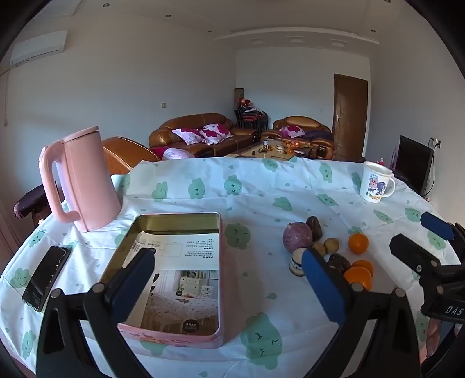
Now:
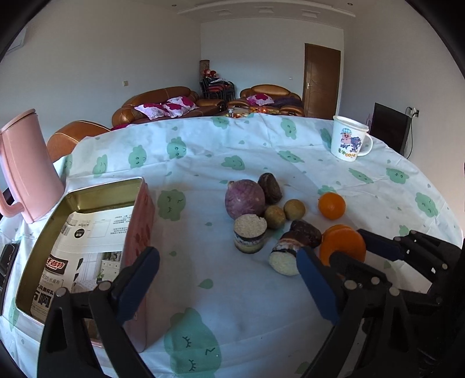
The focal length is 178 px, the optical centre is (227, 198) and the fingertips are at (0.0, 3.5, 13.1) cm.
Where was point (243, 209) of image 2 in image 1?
[298, 244]
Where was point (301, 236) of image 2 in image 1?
[338, 265]
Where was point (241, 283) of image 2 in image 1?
[295, 296]
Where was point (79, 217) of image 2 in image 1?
[148, 237]
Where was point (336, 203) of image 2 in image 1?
[361, 242]
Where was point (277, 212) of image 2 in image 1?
[321, 248]
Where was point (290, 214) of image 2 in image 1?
[329, 249]
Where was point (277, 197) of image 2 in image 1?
[319, 236]
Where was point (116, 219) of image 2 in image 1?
[188, 243]
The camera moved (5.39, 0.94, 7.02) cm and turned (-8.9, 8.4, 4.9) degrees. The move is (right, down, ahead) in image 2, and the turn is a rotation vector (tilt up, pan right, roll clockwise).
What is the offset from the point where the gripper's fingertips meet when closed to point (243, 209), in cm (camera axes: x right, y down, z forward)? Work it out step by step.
Same point in image 1: (298, 244)
Lens distortion: too large to triangulate
Depth by eye ≈ 18.7 cm
Right of the camera = (x - centre x) * depth / focal length = (243 - 227) * 18.7 / 178 = 1.7 cm
Down from the camera = (y - centre y) * depth / focal length = (209 - 198) * 18.7 / 178 = 1.2 cm
Offset = (right, down, depth) - fingertips = (1.7, 1.2, 18.7) - (0.0, 3.5, 13.1) = (1.7, -2.3, 5.6) cm
Is that point where the fingertips would close? no
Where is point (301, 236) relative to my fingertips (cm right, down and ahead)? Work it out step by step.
Same point in image 1: (338, 265)
Lens distortion: too large to triangulate
Depth by eye ≈ 15.3 cm
Right of the camera ≈ 6.9 cm
Down from the camera ≈ 3.5 cm
Offset = (right, down, depth) - fingertips = (6.9, 3.5, 15.3) - (0.0, 3.5, 13.1) = (6.9, 0.0, 2.2) cm
Is that point where the fingertips would close? no
